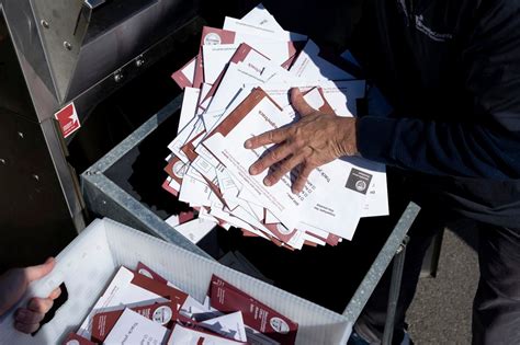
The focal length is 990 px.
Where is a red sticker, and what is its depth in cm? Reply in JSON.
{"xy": [68, 119], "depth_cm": 168.3}
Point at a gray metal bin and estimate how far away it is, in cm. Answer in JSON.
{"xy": [150, 219], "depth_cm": 151.6}
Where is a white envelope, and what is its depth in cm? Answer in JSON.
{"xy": [119, 298], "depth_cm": 155.4}
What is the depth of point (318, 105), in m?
1.596
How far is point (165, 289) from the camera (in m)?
1.556
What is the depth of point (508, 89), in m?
1.351
